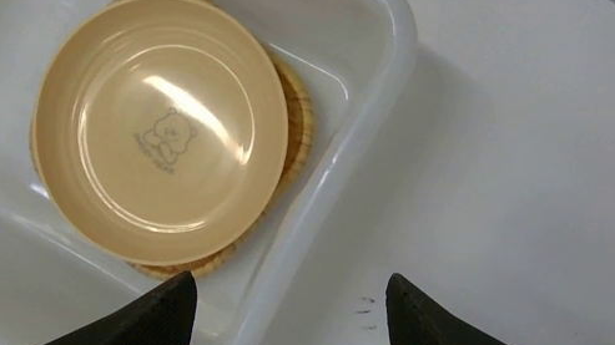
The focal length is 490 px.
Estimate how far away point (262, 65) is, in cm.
33.6
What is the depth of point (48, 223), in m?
0.420
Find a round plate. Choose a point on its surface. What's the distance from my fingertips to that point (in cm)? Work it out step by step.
Where the fingertips would meet: at (289, 282), depth ≈ 14.9 cm
Round plate: at (161, 122), depth ≈ 37.0 cm
Ahead = object depth − fingertip depth = 37.0 − 14.9 = 22.1 cm
Right of the fingertips ≈ -10.6 cm
Down from the fingertips ≈ -9.2 cm
Total distance = √(ahead² + right² + down²) = √(22.1² + (-10.6)² + (-9.2)²) = 26.2 cm
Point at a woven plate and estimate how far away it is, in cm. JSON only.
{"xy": [300, 103], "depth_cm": 34.4}
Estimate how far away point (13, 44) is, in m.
0.412
